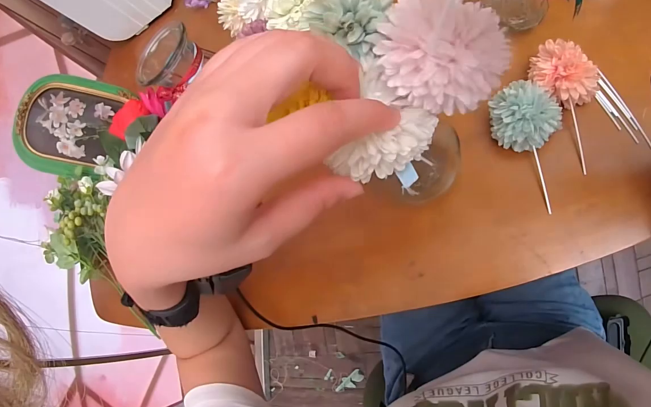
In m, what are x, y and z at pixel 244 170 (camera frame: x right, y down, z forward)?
(-0.028, -0.011, 0.117)

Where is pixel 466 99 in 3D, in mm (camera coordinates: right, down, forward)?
(60, -45, 137)

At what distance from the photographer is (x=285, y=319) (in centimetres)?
34.7

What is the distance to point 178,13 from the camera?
1.888 feet

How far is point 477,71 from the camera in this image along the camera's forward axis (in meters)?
0.129

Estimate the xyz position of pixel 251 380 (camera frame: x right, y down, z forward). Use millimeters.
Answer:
(-80, 177, 314)

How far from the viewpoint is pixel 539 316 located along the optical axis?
1.486ft

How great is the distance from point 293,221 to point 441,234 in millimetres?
187

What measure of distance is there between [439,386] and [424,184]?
0.193 m

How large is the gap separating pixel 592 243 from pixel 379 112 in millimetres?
240

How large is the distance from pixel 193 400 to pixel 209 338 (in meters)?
0.061

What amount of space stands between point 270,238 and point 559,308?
1.655ft

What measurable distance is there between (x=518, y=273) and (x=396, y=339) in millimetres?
343

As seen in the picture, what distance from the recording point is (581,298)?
1.454 feet

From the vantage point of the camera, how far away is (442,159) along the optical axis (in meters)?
0.302

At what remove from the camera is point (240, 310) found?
359mm

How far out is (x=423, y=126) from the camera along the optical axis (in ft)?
0.512

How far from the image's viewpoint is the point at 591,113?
0.806 feet
